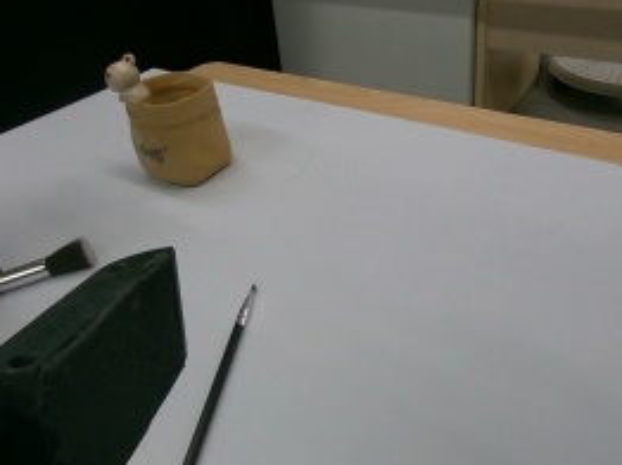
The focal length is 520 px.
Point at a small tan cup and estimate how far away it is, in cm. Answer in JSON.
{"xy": [176, 122], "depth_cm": 41.2}
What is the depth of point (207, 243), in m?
0.38
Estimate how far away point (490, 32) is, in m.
1.50
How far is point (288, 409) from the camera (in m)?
0.26
